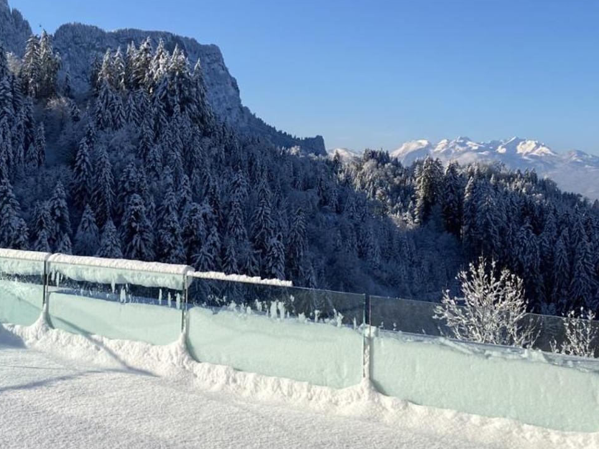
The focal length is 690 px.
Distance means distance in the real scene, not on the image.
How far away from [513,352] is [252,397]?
9.86 ft

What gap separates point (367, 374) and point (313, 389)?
2.18 feet

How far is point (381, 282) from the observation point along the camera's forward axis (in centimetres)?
7909

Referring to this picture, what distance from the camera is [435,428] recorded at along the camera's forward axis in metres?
7.22

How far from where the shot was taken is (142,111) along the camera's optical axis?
71.9 meters

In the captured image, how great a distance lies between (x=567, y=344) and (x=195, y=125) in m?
69.5

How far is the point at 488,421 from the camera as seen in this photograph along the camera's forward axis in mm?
7041

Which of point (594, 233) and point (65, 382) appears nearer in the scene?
point (65, 382)

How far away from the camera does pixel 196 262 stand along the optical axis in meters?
55.8

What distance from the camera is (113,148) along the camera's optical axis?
216ft

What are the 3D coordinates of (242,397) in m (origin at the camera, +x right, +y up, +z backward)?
(-0.68, -1.99, -8.31)

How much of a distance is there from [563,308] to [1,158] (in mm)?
58056

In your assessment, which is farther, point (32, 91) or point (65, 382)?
point (32, 91)

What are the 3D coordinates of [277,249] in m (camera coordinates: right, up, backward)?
(-1.98, -2.04, -61.54)

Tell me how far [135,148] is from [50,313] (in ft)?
193

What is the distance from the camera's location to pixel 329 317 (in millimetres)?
8092

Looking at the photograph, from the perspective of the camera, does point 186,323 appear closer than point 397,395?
No

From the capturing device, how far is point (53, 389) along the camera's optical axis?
8338 mm

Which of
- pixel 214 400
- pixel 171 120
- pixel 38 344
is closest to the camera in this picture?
pixel 214 400

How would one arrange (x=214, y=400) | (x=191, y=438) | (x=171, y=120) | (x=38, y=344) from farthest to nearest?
(x=171, y=120)
(x=38, y=344)
(x=214, y=400)
(x=191, y=438)

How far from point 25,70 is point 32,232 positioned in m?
29.6

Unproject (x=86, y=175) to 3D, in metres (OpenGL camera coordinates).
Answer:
(-19.14, 4.44, -61.52)

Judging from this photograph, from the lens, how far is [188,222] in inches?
2314
